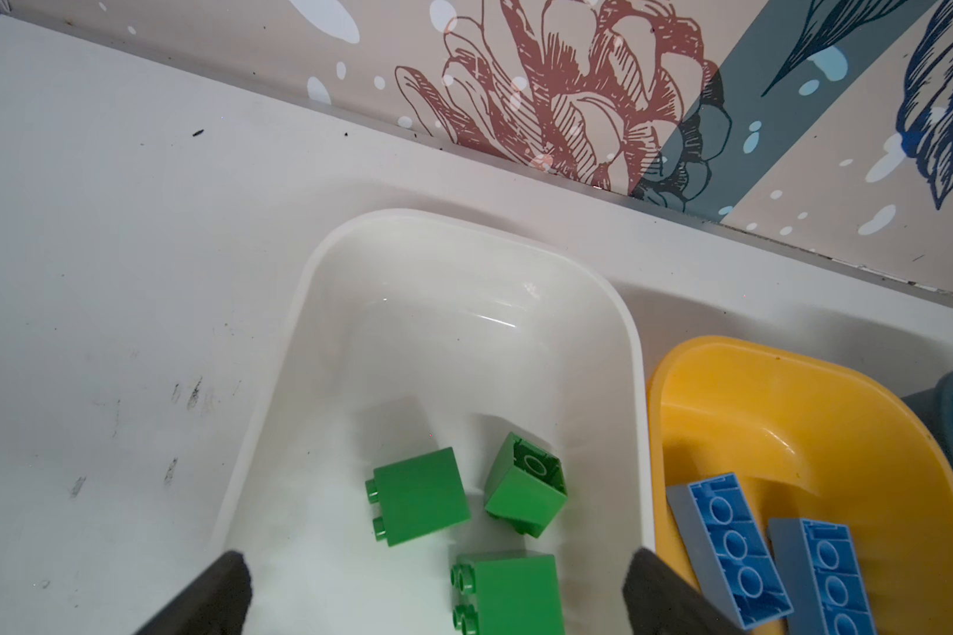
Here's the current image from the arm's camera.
Using pixel coordinates with the origin at the top-left corner, does the green brick at <415, 488> have a larger x value than the blue brick at <731, 561>?

no

Which way should the blue brick at <731, 561> slide to get farther from the centre of the photo, left or right?

right

